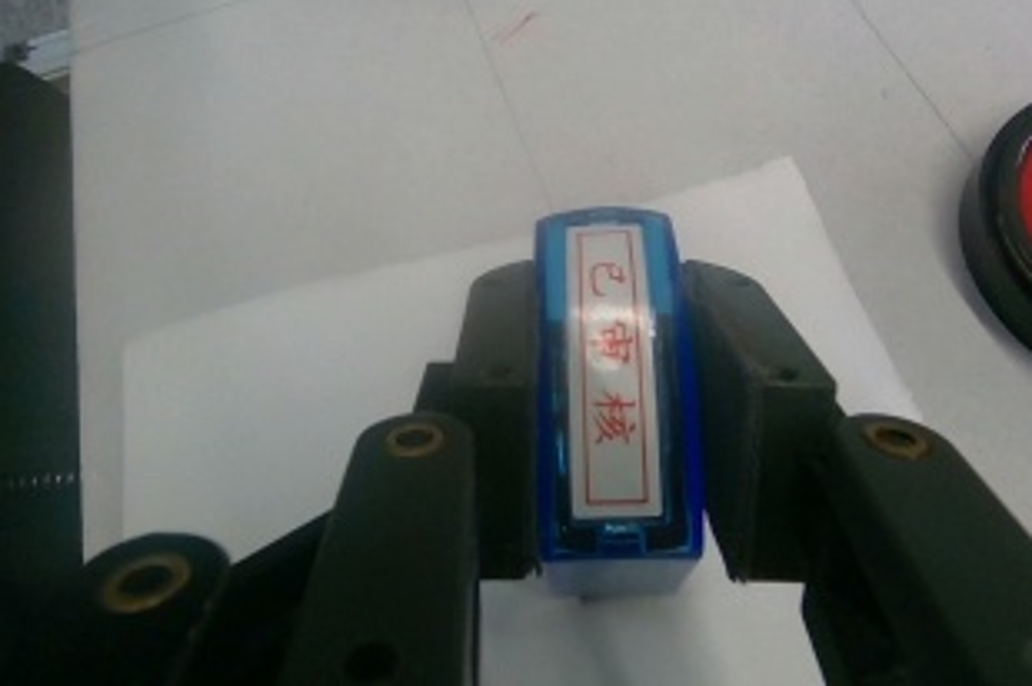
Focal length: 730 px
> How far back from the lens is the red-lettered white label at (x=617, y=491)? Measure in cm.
8.0
